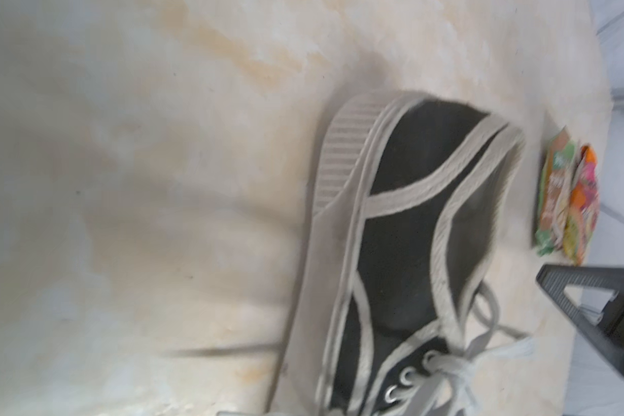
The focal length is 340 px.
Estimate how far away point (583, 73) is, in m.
0.513
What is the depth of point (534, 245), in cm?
43.2
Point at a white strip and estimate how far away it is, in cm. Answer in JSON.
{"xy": [393, 201], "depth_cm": 13.3}
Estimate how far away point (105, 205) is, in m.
0.111
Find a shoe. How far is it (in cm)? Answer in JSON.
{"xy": [417, 161], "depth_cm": 13.5}
